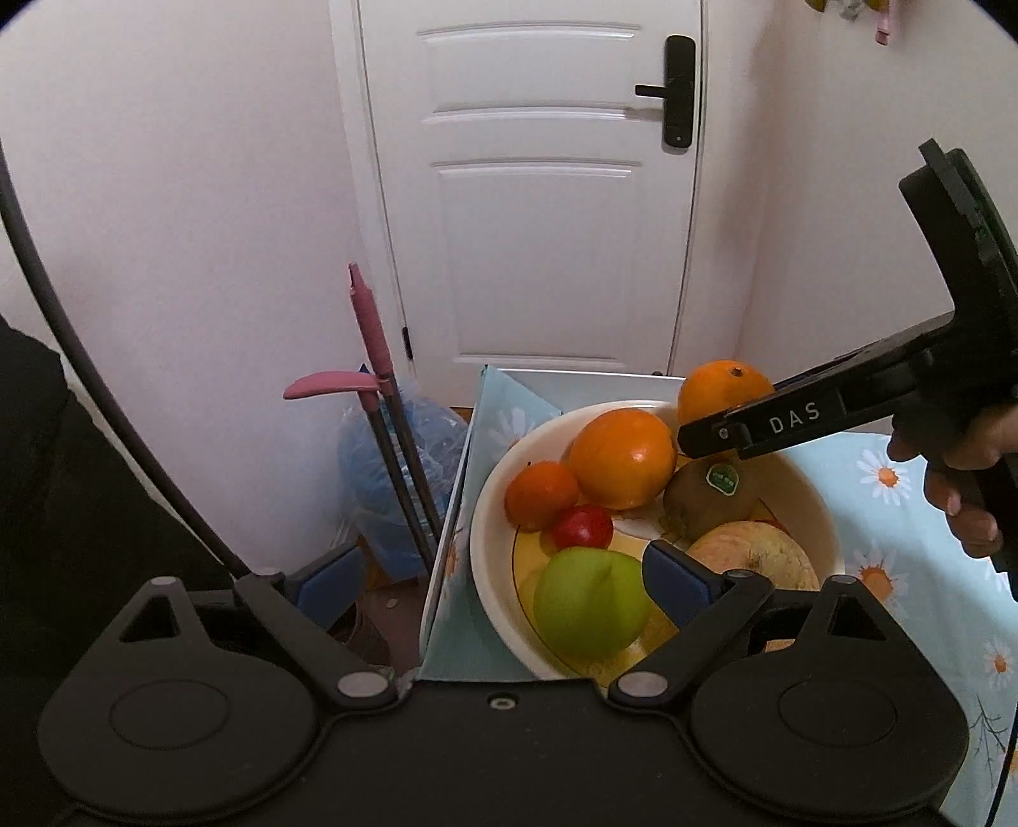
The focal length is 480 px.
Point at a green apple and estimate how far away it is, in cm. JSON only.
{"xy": [589, 602], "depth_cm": 18.2}
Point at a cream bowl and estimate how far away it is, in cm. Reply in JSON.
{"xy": [490, 503], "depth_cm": 24.6}
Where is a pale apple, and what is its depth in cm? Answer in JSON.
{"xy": [754, 554], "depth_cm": 17.3}
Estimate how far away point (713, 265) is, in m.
1.076
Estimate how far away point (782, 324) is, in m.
0.929
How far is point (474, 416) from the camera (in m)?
0.277
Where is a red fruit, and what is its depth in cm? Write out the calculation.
Location: (583, 525)
Edges: (550, 528), (613, 526)
Apparent span = sqrt((613 - 550)^2 + (528 - 526)^2) = 63 px
Real span: about 3.3 cm
Depth = focal length * real span / apparent span = 480 * 3.3 / 63 = 25.1 cm
